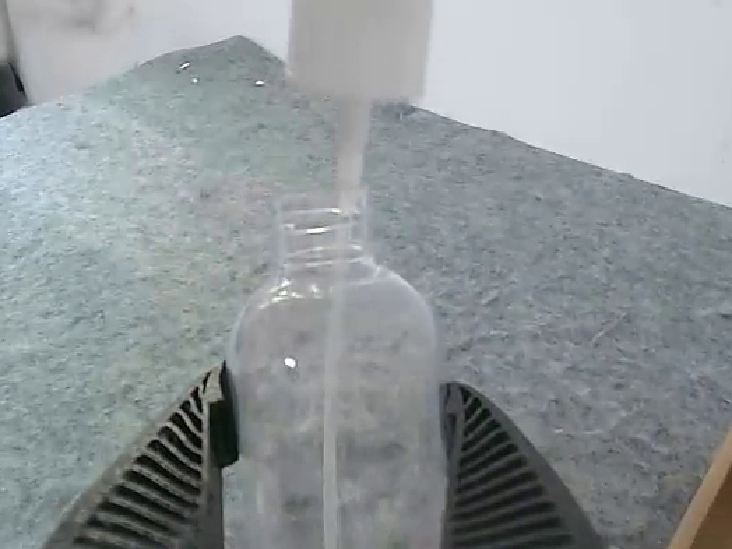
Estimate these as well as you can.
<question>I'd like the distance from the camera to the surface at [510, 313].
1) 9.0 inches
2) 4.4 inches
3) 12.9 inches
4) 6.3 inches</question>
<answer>3) 12.9 inches</answer>
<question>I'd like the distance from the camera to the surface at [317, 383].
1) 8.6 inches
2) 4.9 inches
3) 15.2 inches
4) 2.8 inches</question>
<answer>2) 4.9 inches</answer>
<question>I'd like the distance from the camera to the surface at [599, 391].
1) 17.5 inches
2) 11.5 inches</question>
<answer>2) 11.5 inches</answer>
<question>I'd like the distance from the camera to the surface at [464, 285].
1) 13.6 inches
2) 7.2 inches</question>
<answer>1) 13.6 inches</answer>
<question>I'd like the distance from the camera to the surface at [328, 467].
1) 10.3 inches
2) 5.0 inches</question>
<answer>2) 5.0 inches</answer>
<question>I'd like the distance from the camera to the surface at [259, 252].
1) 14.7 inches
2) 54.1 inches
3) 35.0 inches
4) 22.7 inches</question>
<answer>1) 14.7 inches</answer>
